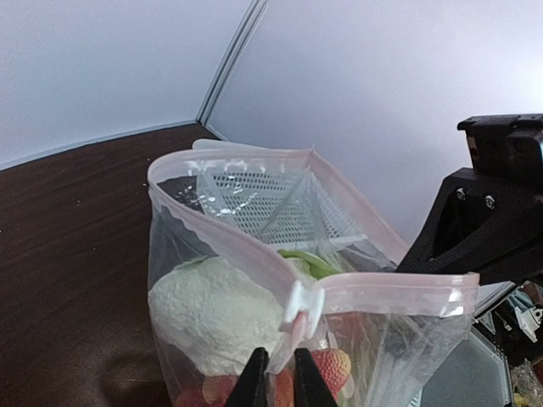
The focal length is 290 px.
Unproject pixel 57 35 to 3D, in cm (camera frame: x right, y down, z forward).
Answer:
(-36.0, -28.7, 30.3)

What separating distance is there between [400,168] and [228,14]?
589 mm

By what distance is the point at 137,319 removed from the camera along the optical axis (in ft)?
1.034

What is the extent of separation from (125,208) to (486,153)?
48.4 cm

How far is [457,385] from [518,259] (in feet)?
2.046

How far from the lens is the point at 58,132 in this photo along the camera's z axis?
428 mm

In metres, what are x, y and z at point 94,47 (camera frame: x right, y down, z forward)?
(-0.335, -0.300, 0.383)

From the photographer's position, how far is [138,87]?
0.548 meters

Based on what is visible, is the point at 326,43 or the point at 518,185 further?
the point at 326,43

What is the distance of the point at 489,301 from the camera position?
0.632 m

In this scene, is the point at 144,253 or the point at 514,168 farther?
the point at 144,253

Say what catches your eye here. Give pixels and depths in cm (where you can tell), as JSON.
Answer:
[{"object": "zipper", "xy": [400, 292], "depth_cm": 10.1}, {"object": "white cauliflower", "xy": [212, 309]}]

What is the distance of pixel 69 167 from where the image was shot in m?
0.422

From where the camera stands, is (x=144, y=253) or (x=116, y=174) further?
(x=116, y=174)

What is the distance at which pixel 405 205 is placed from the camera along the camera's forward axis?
68.6 cm

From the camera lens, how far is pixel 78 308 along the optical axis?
27.8 cm

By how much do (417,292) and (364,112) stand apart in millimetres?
636

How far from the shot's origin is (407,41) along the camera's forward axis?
1.773 ft
